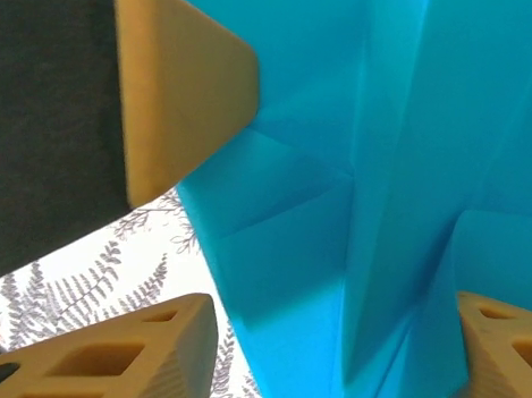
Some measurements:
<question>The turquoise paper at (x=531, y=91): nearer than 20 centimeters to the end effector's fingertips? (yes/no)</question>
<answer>Yes</answer>
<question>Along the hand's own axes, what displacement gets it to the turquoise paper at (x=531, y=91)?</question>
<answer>4.5 centimeters right, 4.1 centimeters up and 2.6 centimeters forward</answer>
